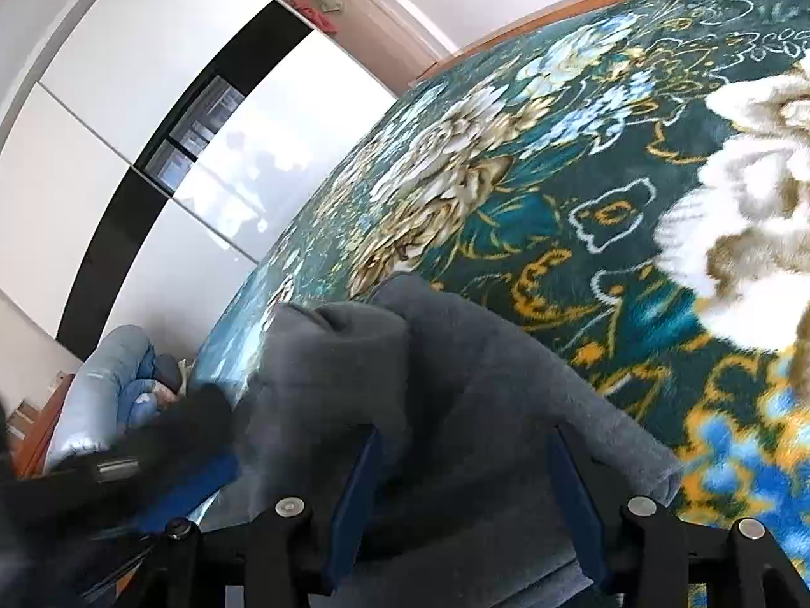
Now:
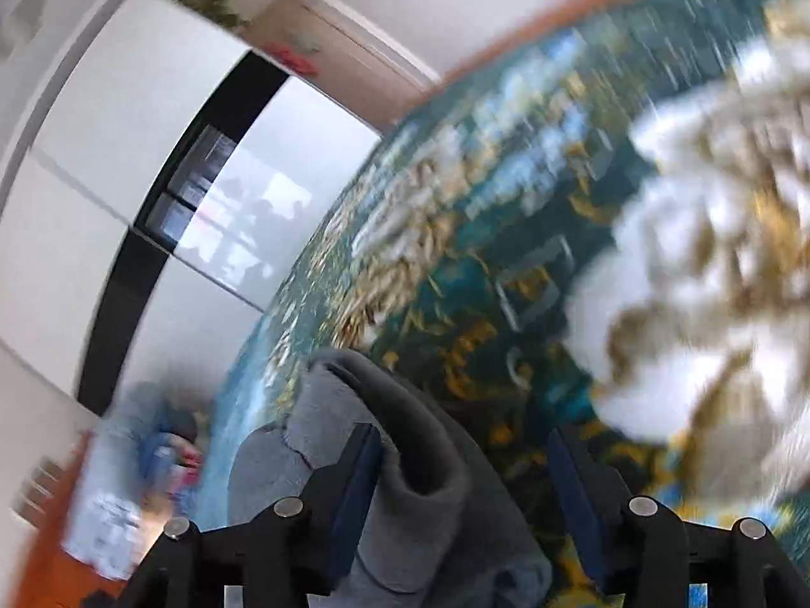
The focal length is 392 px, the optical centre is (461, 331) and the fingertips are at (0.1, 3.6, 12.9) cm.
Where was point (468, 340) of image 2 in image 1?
[538, 265]
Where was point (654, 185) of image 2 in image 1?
[734, 137]
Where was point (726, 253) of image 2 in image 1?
[809, 199]
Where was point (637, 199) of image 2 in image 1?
[719, 147]
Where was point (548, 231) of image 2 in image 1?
[623, 168]
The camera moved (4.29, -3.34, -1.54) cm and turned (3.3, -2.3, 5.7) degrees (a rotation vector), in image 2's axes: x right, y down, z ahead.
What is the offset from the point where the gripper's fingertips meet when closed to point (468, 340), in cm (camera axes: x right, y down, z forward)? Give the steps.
Same point in image 1: (538, 265)
Lens distortion: small
Corrected for the turn = (538, 265) rotated by (-3.3, 2.3, -5.7) degrees = (548, 279)
Disparity in x = 548 - 468 = 80 px
Pixels from centre = 548 - 461 = 87 px
Depth = (focal length * move right - pixels from centre * move ahead) / disparity = (392 * 4.29 - 87 * (-1.54)) / 80 = (1681.68 - (-133.98)) / 80 = 1815.66 / 80 = 22.7 cm
Right of the camera = (x - centre x) * depth / focal length = (468 - 461) * 22.7 / 392 = 0.4 cm
Down from the camera = (y - centre y) * depth / focal length = (340 - 331) * 22.7 / 392 = 0.5 cm
Offset = (right, down, depth) - fingertips = (0.4, 0.5, 22.7) - (0.1, 3.6, 12.9) = (0.3, -3.1, 9.8) cm
Between the fingers? no
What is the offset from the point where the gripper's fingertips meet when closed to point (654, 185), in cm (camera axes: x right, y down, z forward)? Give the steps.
Same point in image 1: (734, 137)
Lens distortion: too large to triangulate
Depth ~ 16.1 cm
Right of the camera ~ 9.2 cm
Down from the camera ~ -7.0 cm
Offset = (right, down, depth) - fingertips = (9.2, -7.0, 16.1) - (0.1, 3.6, 12.9) = (9.1, -10.6, 3.2) cm
Between the fingers? no
